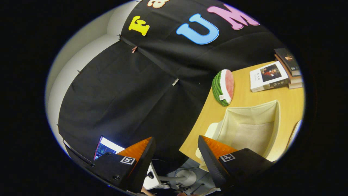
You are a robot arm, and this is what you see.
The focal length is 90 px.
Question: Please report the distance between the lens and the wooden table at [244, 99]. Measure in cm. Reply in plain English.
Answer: It's 40.5 cm away.

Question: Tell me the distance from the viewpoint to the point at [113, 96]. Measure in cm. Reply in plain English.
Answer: Around 76.6 cm.

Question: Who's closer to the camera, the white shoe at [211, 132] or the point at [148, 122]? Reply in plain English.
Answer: It's the white shoe at [211, 132].

